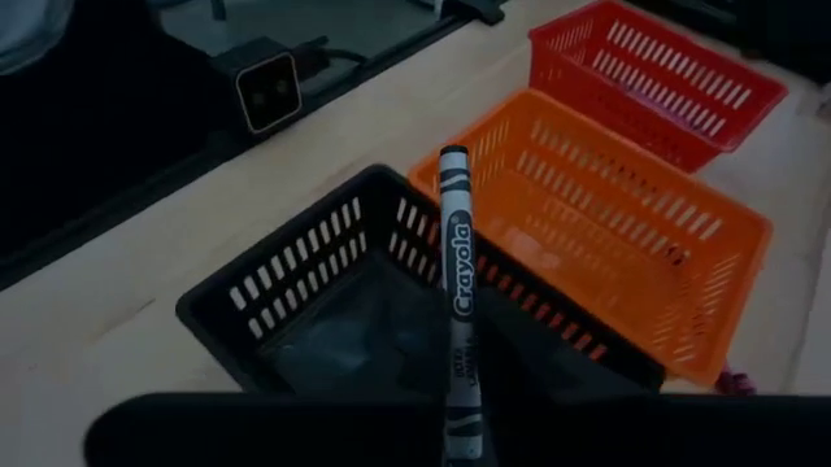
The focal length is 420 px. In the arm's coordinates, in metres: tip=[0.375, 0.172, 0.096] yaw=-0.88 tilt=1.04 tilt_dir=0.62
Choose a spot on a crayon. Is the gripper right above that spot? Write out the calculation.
Crayon: at (456, 292)
Where the gripper would land: (461, 306)
Offset right in the picture ≈ -0.003 m
Offset up in the picture ≈ -0.002 m
Picture right, in the arm's axes = (cos(yaw), sin(yaw)) = (cos(-0.88), sin(-0.88)) = (0.637, -0.771)
Picture up, in the arm's axes = (-sin(yaw), cos(yaw)) = (0.771, 0.637)
Move = offset right · picture right + offset up · picture up = -0.003 · (0.637, -0.771) + (-0.002) · (0.771, 0.637) = (-0.003, 0.001) m
Target = tip + move = (0.375, 0.172) + (-0.003, 0.001) = (0.372, 0.173) m
Length of the move = √((-0.003)² + 0.001²) = 0.003 m
Lined up (within 0.02 m)? 0.003 < 0.02, so yes
